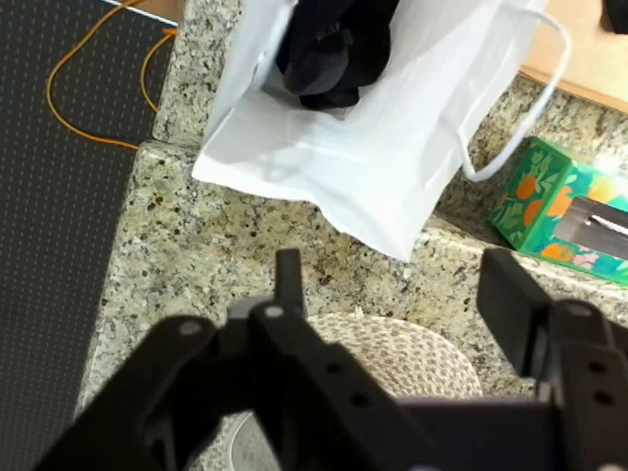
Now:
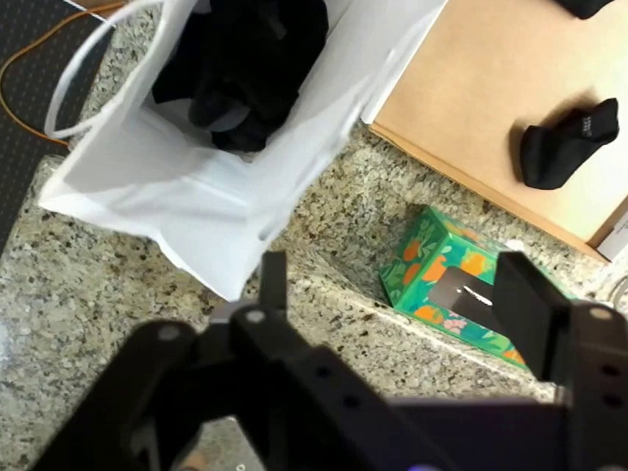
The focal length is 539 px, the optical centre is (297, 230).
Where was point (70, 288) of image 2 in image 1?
[183, 277]
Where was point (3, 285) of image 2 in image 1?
[117, 282]
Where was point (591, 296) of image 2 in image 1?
out of view
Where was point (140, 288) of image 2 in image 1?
[253, 267]
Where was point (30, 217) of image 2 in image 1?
[136, 209]
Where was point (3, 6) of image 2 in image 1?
[40, 15]
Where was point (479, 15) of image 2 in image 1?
out of view
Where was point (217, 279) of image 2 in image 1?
[386, 237]
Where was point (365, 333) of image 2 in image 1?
hidden
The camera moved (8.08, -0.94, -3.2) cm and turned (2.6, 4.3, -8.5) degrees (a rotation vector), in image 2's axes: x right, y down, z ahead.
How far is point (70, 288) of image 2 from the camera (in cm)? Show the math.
Same point in image 1: (183, 277)
Lens distortion: small
Corrected for the turn = (183, 277) rotated by (-2.6, -4.3, 8.5) degrees = (132, 282)
Parallax in x = 132 − 70 = 62 px
Pixels from centre = 132 − 297 = -165 px
Depth = (focal length × move right − pixels from centre × move ahead) ÷ parallax = (539 × 8.08 − (-165) × (-3.2)) ÷ 62 = (4355.12 − 528) ÷ 62 = 3827.12 ÷ 62 = 61.7 cm
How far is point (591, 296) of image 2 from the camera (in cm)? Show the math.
Same point in image 1: out of view, so can't triangulate
Depth by eye ≈ 80.9 cm
